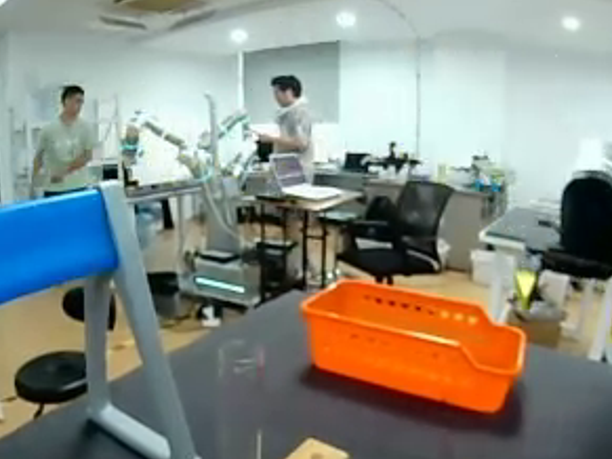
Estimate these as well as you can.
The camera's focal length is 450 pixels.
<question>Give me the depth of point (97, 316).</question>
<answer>40.4 centimetres.</answer>
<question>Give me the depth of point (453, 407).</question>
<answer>49.4 centimetres.</answer>
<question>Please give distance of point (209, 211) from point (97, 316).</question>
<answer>272.5 centimetres.</answer>
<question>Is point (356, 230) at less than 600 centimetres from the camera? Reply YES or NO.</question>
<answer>YES.</answer>
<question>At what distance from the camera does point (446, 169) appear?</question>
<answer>391.2 centimetres.</answer>
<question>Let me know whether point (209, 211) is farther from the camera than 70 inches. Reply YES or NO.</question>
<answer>YES.</answer>
